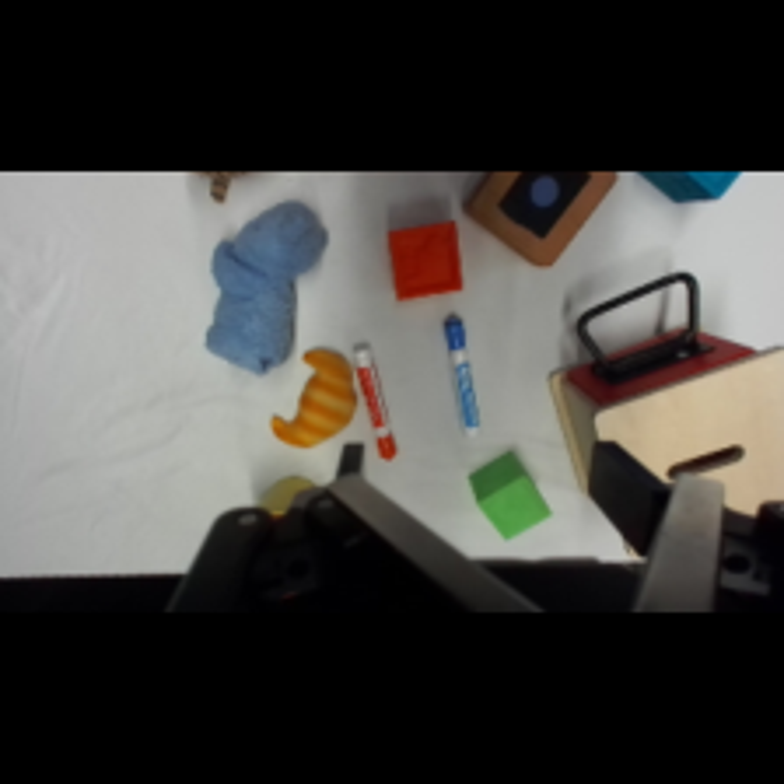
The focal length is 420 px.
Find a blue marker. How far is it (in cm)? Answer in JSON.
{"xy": [460, 372], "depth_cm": 41.9}
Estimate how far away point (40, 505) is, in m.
0.476
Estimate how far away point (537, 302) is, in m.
0.411
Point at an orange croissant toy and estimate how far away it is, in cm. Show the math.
Location: (320, 397)
Opposite edges: (298, 445), (343, 358)
Apparent span = √((343 - 298)² + (445 - 358)²) = 98 px
Real span ≈ 10.2 cm
Depth = focal length × real span / apparent span = 420 × 10.2 / 98 = 43.7 cm
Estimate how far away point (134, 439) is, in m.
0.452
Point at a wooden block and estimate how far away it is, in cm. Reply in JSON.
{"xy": [537, 208], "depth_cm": 34.6}
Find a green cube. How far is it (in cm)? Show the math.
Location: (509, 491)
Opposite edges: (490, 464), (526, 528)
Apparent span = √((526 - 490)² + (528 - 464)²) = 73 px
Real span ≈ 7.5 cm
Depth = focal length × real span / apparent span = 420 × 7.5 / 73 = 43.2 cm
